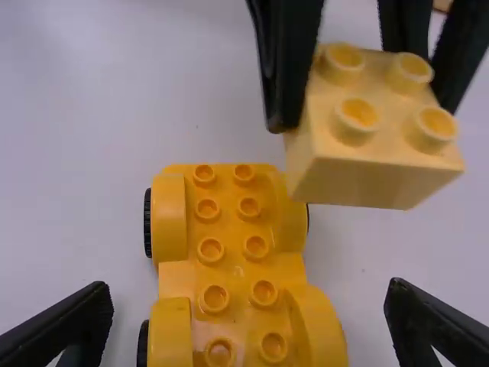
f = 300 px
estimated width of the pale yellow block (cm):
3
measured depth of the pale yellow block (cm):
6
